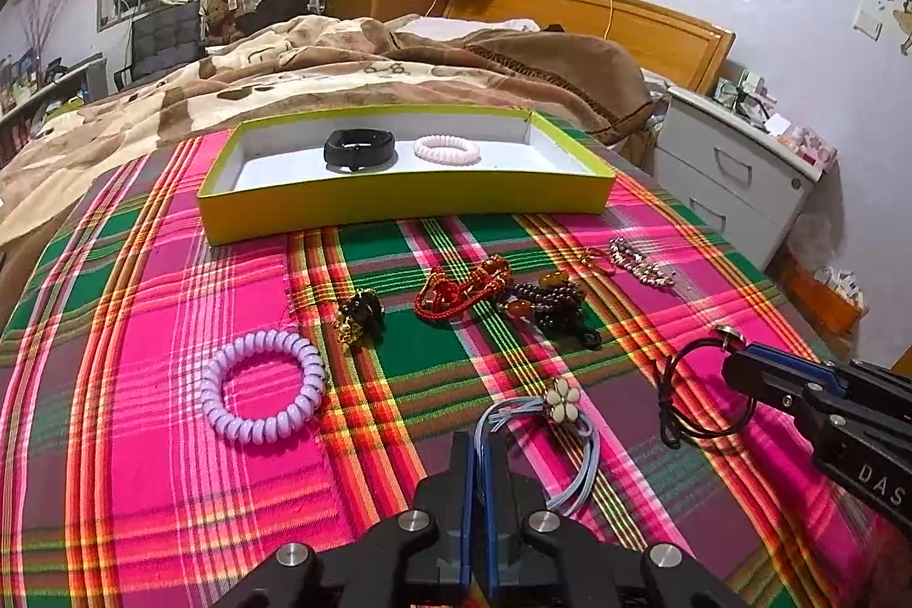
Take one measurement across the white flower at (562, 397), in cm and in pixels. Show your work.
Actual size ≈ 1.8 cm
Endpoints: (562, 377), (562, 422)
Apparent size = 422 − 377 = 45 px
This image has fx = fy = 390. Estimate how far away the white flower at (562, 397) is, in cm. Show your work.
Depth = focal length × actual size / apparent size = 390 × 1.8 / 45 = 15.6 cm
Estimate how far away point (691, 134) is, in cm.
72.1
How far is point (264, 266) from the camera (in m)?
0.185
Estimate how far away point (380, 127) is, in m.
0.308
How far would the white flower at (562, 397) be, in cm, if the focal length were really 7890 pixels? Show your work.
Depth = focal length × actual size / apparent size = 7890 × 1.8 / 45 = 315.6 cm
